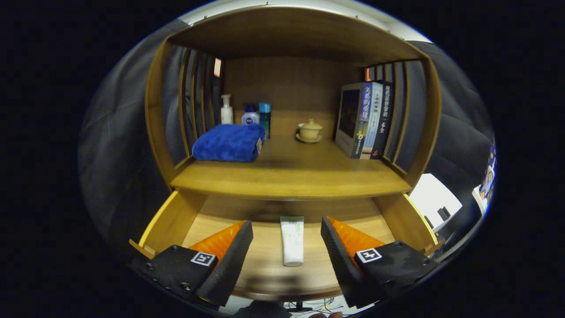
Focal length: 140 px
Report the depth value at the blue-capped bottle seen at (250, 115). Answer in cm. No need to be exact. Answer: ~46 centimetres.
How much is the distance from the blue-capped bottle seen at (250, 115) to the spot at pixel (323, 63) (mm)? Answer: ~361 millimetres.
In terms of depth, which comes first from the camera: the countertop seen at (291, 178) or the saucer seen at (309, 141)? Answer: The countertop.
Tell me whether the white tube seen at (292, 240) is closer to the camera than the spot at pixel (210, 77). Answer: Yes.
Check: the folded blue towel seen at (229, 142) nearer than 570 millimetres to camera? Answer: Yes.
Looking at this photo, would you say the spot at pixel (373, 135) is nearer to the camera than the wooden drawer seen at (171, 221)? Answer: No.
